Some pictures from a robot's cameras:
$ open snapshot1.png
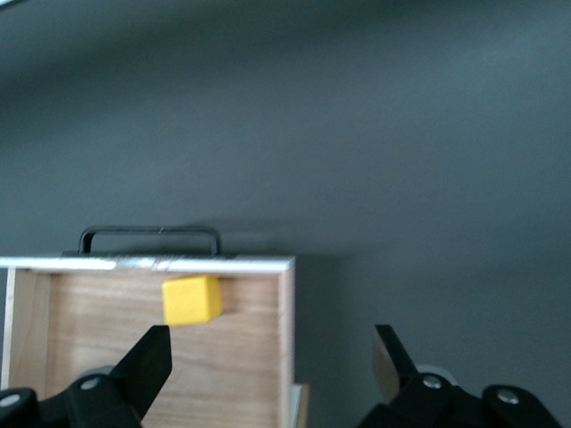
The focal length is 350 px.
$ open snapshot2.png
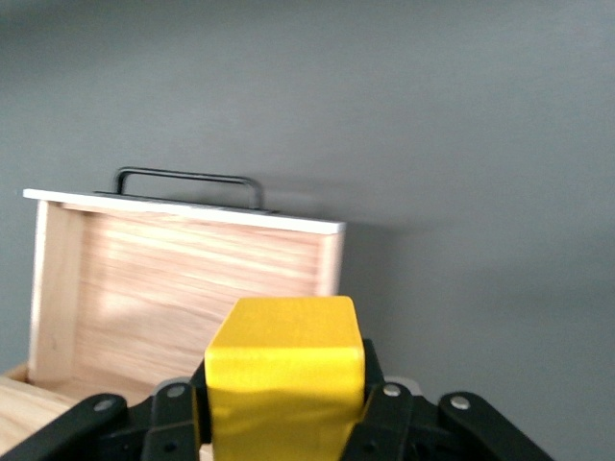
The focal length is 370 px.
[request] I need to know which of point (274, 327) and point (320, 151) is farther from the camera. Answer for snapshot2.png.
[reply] point (320, 151)
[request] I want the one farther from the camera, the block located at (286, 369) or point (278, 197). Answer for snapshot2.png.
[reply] point (278, 197)
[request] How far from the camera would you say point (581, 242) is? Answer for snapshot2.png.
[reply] 434 millimeters
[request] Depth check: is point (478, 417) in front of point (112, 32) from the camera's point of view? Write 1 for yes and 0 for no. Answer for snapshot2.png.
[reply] 1
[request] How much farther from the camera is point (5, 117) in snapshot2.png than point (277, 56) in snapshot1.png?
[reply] 74 millimeters
